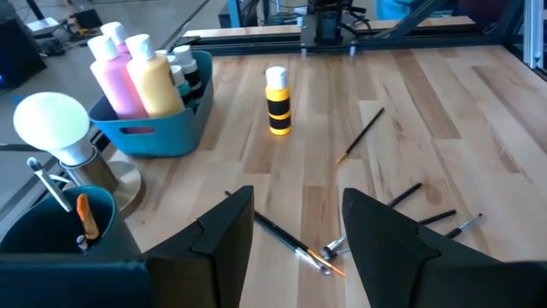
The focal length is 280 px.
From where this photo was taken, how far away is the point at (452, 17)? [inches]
approximately 26.6 inches
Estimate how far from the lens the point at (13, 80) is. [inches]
approximately 105.6 inches
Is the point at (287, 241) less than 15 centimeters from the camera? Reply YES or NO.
NO
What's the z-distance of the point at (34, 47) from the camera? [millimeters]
approximately 2875 millimeters
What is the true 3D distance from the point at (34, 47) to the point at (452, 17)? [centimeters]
approximately 377.7 centimeters
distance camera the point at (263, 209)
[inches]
approximately 13.0 inches
